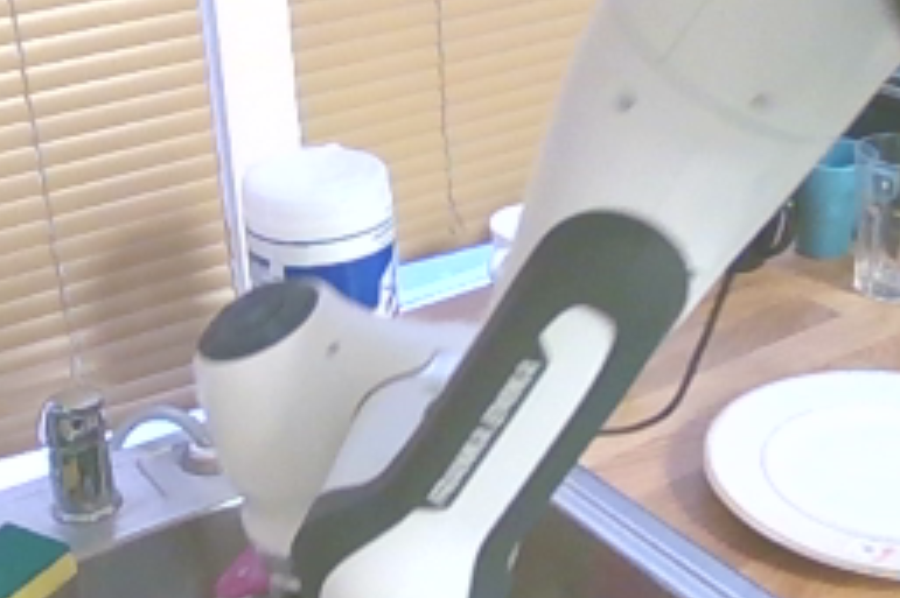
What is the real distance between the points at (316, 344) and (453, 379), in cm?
12.9
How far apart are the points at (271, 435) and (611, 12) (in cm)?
28.1
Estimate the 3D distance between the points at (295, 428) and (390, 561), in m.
0.113
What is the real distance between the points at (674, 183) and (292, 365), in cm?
23.3
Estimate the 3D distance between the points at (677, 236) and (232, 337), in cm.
25.4
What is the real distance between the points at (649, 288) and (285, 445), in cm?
24.3
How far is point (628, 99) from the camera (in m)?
0.507
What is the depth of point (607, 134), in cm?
51.3
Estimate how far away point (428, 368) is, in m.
0.667
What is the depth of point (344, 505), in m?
0.596
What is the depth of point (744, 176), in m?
0.506
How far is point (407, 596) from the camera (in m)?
0.586
